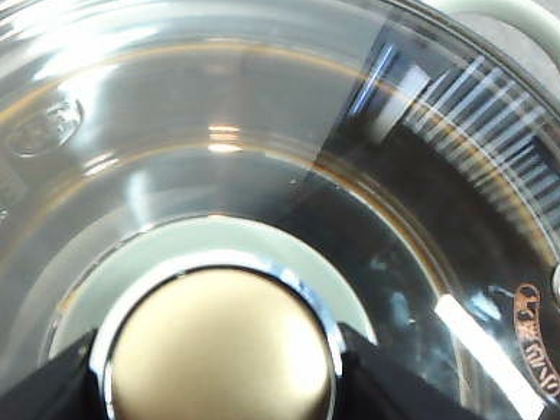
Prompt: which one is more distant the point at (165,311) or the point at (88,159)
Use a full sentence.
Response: Given the point at (165,311) and the point at (88,159), the farther one from the lens is the point at (88,159).

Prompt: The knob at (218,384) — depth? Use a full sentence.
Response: The camera is separated from the knob at (218,384) by 9.4 cm.

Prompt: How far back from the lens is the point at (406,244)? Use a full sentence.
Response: Relative to the camera, the point at (406,244) sits at a depth of 18.7 cm.

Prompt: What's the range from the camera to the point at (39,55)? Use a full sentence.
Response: The point at (39,55) appears at a camera distance of 16.1 cm.

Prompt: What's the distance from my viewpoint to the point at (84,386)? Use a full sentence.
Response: The camera is separated from the point at (84,386) by 9.4 cm.

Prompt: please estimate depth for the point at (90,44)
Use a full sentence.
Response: From where the picture was taken, the point at (90,44) is about 16.4 cm away.

